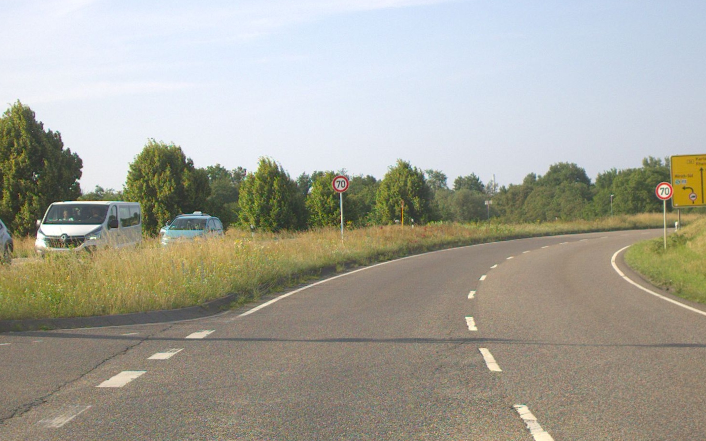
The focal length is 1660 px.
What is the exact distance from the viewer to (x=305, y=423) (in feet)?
40.9

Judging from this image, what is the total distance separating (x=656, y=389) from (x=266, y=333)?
7.91 m

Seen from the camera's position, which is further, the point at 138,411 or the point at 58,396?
the point at 58,396

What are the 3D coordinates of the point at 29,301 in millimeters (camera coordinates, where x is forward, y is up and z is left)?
(22263, -1086, 4354)

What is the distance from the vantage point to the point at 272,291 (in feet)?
101

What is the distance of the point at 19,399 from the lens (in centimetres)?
1389

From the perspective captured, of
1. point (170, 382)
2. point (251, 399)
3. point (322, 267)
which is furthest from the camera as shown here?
point (322, 267)

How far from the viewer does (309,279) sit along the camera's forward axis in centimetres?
3710

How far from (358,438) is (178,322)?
12.1 m

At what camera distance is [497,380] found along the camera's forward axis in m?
15.7

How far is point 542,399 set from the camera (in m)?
14.2

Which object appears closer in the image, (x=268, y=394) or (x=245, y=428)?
(x=245, y=428)

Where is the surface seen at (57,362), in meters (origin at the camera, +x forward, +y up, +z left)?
(17.26, -1.48, 3.09)

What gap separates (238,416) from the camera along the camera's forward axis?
12.8 m

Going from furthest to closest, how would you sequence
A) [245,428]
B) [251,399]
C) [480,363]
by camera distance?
[480,363] → [251,399] → [245,428]

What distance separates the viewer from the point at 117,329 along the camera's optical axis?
21985mm

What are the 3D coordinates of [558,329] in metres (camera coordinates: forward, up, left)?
(23.04, -1.50, -2.85)

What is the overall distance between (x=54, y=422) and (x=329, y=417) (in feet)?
6.88

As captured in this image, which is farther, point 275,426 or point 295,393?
point 295,393

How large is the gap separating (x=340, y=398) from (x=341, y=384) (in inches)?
44.2

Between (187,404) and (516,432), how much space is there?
9.71 ft

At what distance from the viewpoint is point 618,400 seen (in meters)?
14.1

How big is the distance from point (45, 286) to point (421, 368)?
808 cm
